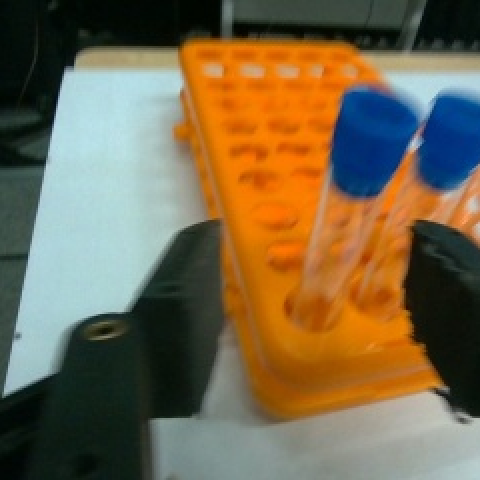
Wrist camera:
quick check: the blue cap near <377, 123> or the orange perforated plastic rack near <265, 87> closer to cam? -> blue cap
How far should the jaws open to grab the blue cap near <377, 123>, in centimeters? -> 1.4
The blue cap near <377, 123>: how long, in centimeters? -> 2.1
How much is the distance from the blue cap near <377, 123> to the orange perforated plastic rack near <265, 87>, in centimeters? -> 18.7
